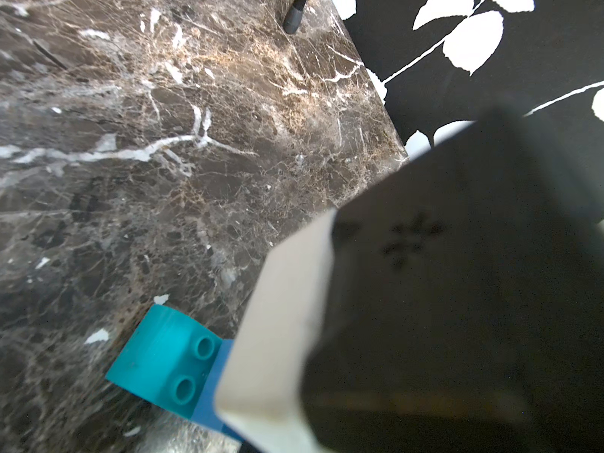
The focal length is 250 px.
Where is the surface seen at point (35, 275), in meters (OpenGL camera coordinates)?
(-0.109, -0.019, -0.095)

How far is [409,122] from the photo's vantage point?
1.751 ft

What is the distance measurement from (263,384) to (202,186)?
0.148 meters

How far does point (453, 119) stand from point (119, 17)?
1.730ft

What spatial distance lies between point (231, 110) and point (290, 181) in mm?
73

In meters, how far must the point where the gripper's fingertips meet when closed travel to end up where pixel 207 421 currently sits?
0.037

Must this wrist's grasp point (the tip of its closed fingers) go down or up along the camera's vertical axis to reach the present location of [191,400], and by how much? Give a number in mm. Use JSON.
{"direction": "down", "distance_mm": 21}

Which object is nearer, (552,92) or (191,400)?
(191,400)

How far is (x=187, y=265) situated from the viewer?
0.459 feet

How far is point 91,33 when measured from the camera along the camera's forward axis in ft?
0.447

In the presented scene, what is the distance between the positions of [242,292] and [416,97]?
1.690 ft

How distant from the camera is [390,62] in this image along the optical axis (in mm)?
512

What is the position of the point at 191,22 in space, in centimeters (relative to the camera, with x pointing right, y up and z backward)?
(-9.0, 15.5, -19.5)

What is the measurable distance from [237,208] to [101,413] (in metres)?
0.119

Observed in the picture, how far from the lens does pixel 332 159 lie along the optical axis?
0.940 ft

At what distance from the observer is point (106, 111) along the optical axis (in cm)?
13.1

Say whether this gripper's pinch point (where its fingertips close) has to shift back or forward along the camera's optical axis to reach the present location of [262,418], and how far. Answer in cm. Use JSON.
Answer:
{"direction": "back", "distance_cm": 6.4}

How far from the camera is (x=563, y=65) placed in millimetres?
404

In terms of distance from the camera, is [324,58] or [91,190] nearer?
[91,190]

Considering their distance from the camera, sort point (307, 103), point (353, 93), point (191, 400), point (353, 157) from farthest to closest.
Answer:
1. point (353, 93)
2. point (353, 157)
3. point (307, 103)
4. point (191, 400)

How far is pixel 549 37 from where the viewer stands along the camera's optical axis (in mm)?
400

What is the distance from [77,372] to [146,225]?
0.065m

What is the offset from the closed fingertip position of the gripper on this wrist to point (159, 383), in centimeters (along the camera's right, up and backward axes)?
(-4.9, -1.1, -0.3)

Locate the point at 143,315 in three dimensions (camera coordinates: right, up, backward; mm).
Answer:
(-78, -41, -118)

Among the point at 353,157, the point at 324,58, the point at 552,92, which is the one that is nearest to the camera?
the point at 353,157

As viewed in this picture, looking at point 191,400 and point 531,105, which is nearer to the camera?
point 191,400

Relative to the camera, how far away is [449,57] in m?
0.465
